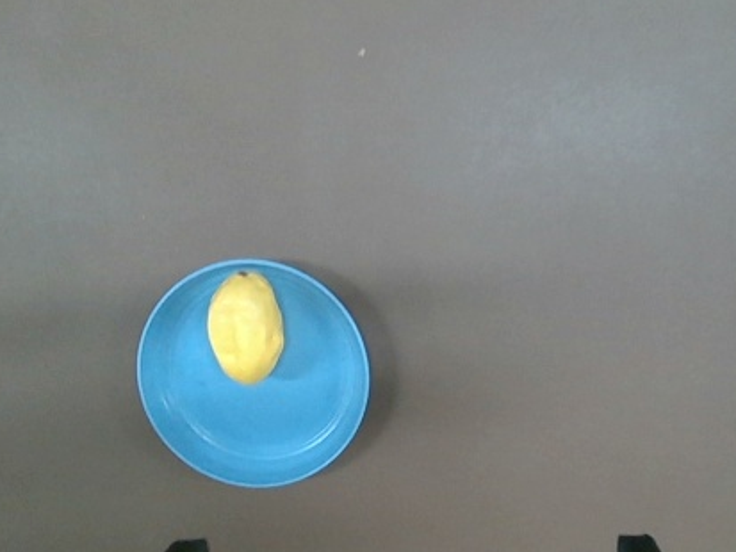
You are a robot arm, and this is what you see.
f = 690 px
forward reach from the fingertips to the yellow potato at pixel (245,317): 0.37 m
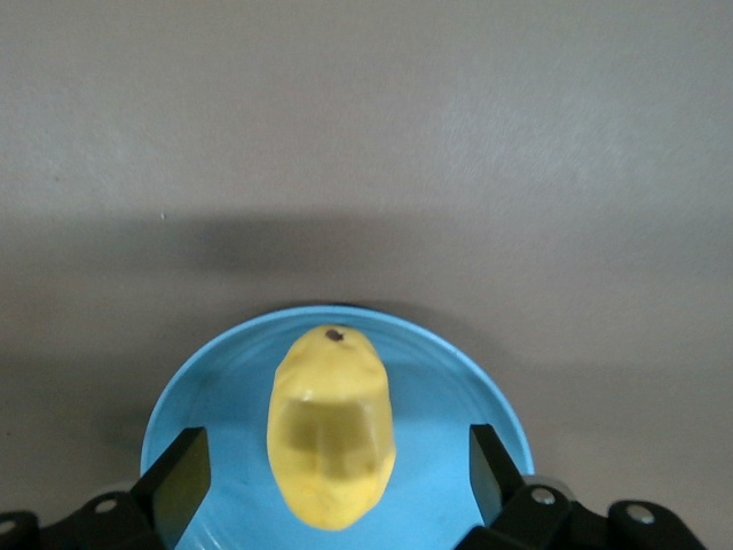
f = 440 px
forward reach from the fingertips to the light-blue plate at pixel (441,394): 0.05 m
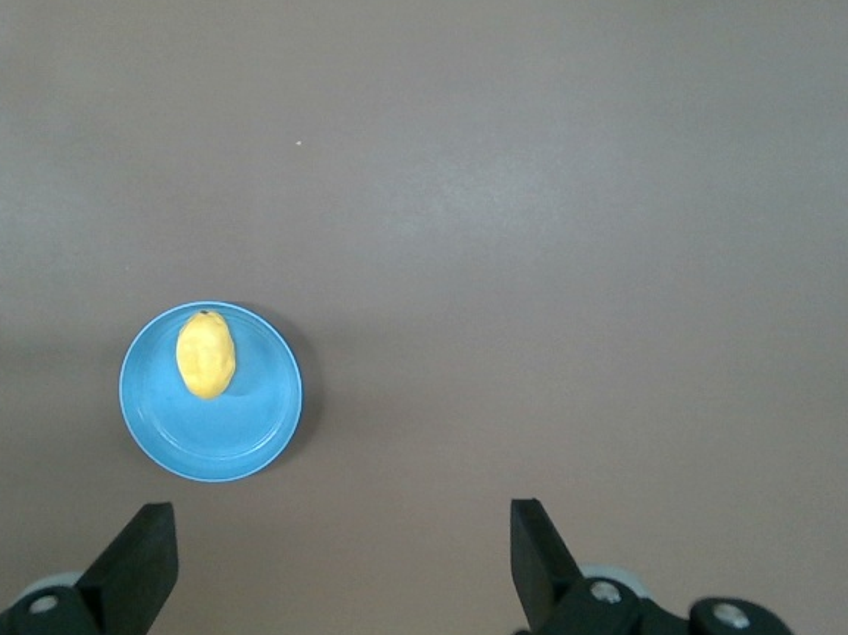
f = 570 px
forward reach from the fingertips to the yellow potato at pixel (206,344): 0.40 m
